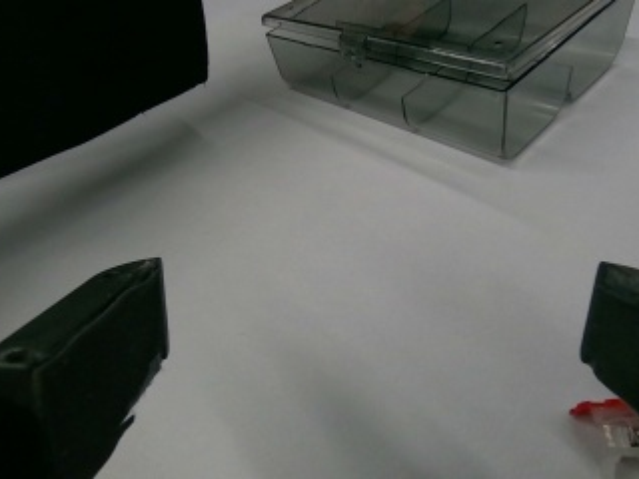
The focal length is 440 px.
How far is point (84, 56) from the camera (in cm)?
25.2
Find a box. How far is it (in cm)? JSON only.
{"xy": [462, 70], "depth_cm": 19.9}
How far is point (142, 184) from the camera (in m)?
0.293
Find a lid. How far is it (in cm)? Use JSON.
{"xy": [502, 34], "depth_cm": 24.5}
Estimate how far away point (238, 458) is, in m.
0.153
